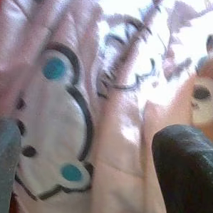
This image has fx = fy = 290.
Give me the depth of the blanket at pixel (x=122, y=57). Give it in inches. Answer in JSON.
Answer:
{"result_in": 12.8}
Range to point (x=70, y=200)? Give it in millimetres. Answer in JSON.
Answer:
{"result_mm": 355}
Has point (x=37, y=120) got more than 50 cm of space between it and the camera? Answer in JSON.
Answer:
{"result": false}
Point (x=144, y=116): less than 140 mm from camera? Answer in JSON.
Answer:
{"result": false}
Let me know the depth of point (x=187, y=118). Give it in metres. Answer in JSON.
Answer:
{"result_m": 0.299}
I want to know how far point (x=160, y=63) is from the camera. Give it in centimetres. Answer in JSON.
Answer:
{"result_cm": 33.9}
